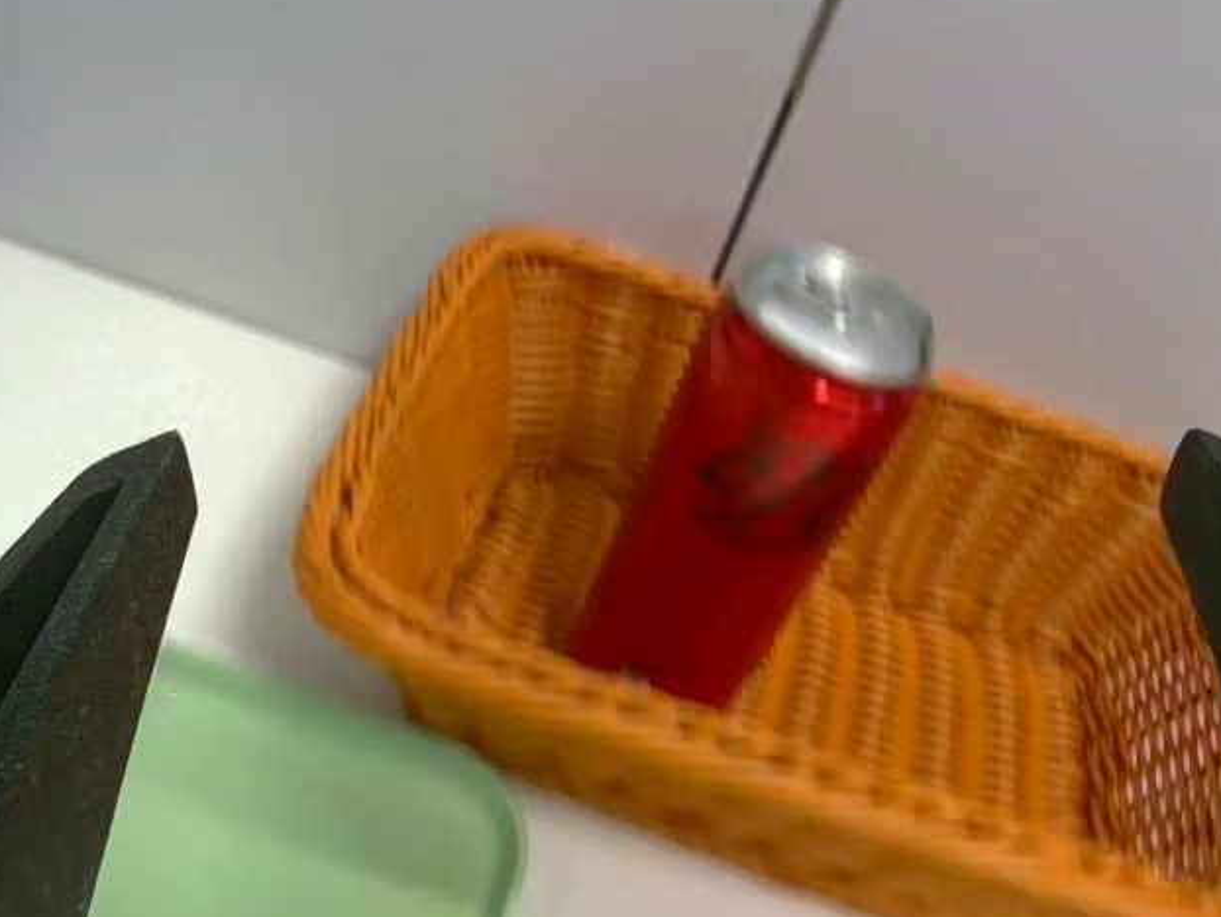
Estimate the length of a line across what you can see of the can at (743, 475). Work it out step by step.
True span ≈ 5.1 cm
Edges: (663, 429), (838, 529)
Span in pixels = sqrt((838 - 663)^2 + (529 - 429)^2) = 202 px
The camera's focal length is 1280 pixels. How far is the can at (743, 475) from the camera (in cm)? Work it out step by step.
Distance = focal length * true span / span in pixels = 1280 * 5.1 / 202 = 32.3 cm
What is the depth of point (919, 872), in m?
0.344
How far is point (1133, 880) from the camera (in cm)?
30.7
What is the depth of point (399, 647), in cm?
29.9
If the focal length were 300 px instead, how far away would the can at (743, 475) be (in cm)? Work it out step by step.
Distance = focal length * true span / span in pixels = 300 * 5.1 / 202 = 7.6 cm
